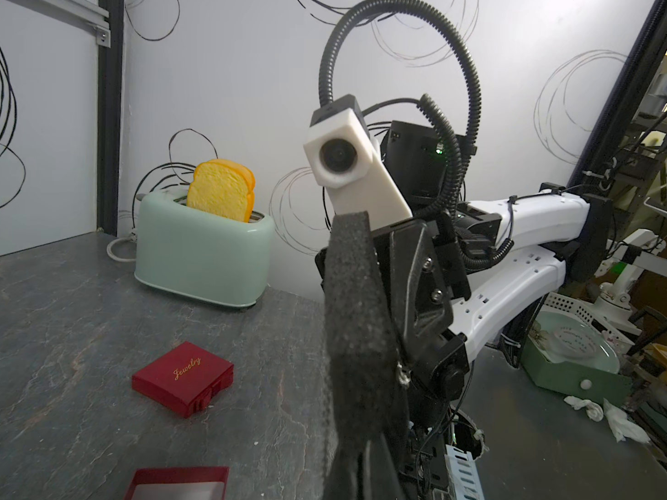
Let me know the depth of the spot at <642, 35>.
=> Roughly 49.9 centimeters
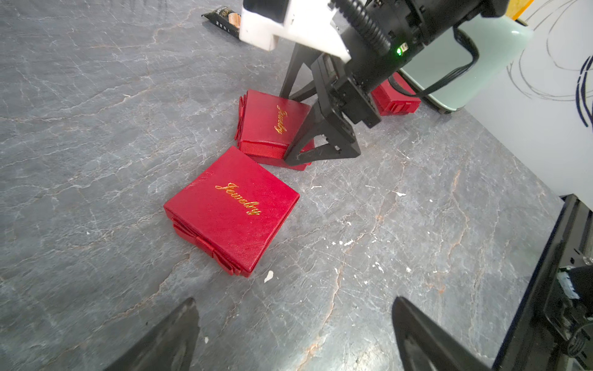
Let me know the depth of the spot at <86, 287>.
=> Roughly 15.3 centimeters
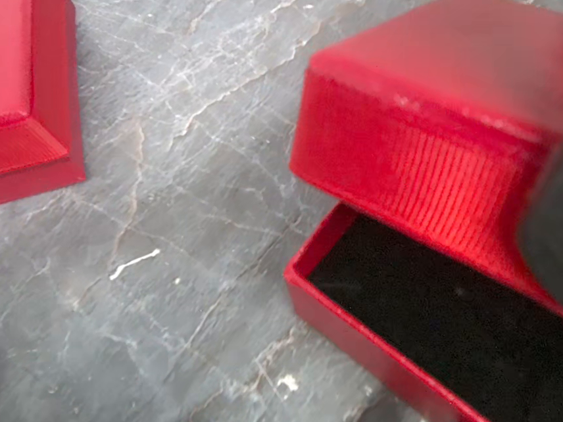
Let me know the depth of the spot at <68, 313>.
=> Roughly 13.9 centimeters
